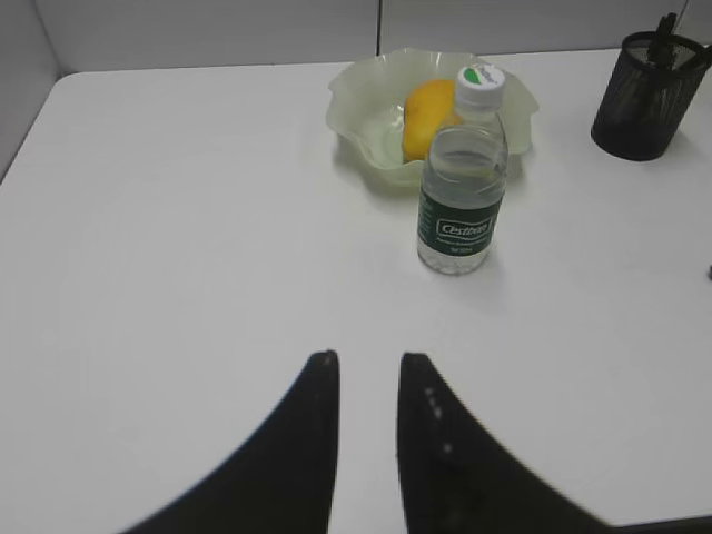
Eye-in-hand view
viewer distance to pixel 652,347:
16.3 in
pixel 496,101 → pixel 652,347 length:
8.8 in
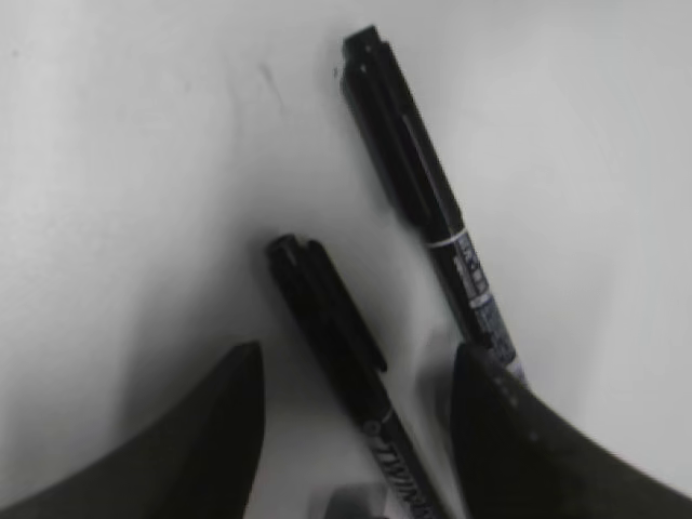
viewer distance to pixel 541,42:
5.1 in
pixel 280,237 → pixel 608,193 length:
3.5 in
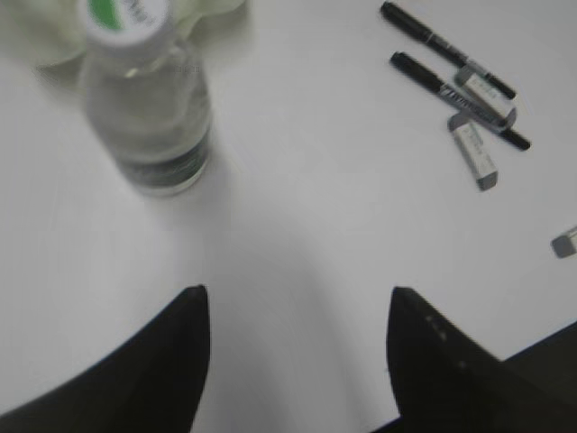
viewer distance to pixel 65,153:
12.0 in
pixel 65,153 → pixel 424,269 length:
10.6 in
